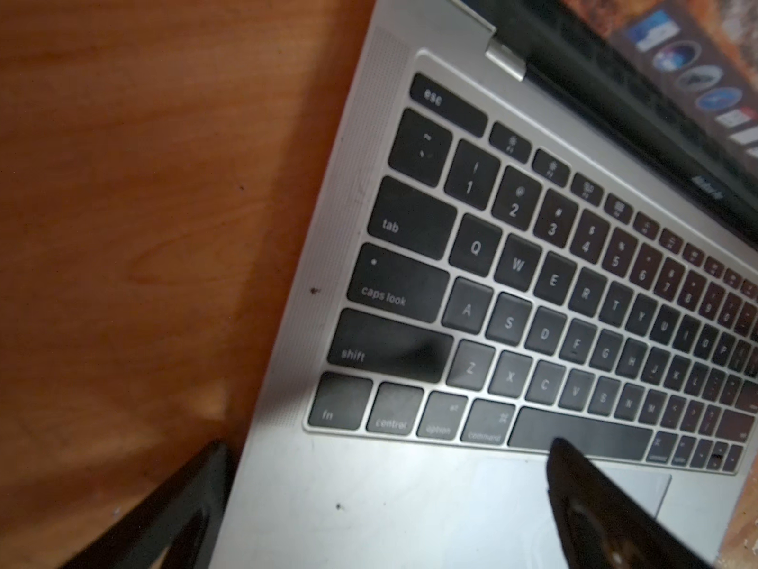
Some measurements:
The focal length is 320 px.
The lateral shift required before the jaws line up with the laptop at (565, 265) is 6.9 centimetres right.
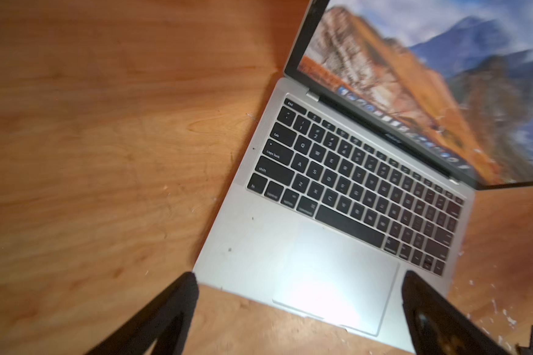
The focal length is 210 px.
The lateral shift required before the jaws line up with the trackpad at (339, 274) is 4.9 centimetres right.
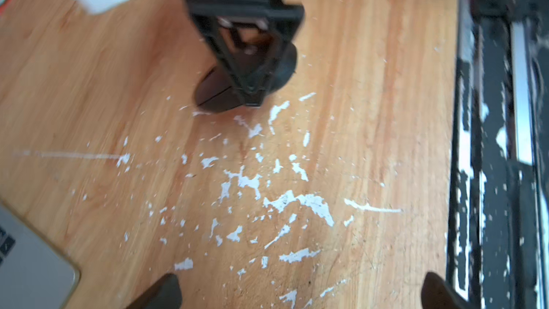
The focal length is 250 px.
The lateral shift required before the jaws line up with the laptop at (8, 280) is 29.9 centimetres left.
